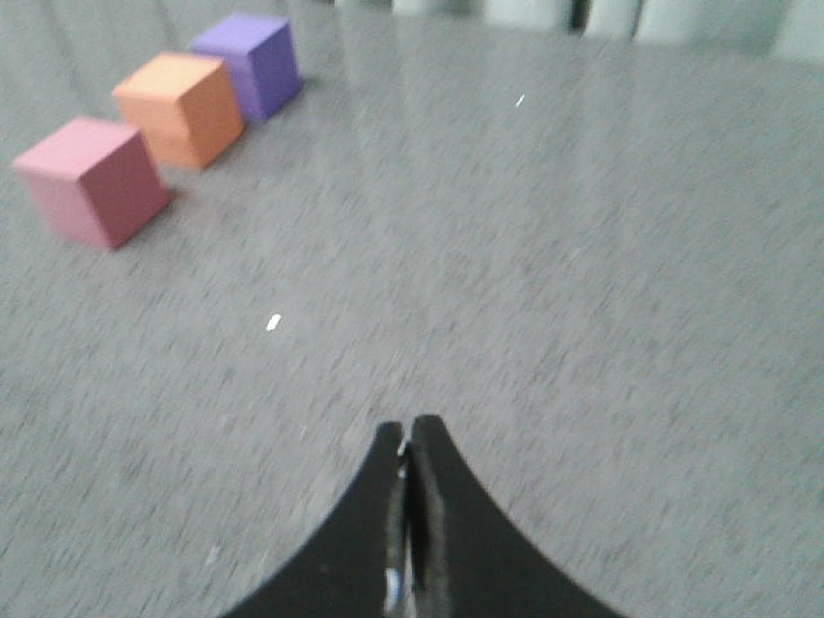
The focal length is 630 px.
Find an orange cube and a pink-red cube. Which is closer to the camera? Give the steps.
Orange cube: at (178, 97), depth ~ 46.0 cm
Pink-red cube: at (90, 177), depth ~ 40.4 cm
Comparison: 40.4 < 46.0
Answer: pink-red cube
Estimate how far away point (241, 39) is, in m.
0.518
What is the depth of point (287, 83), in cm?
55.9
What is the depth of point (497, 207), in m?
0.435
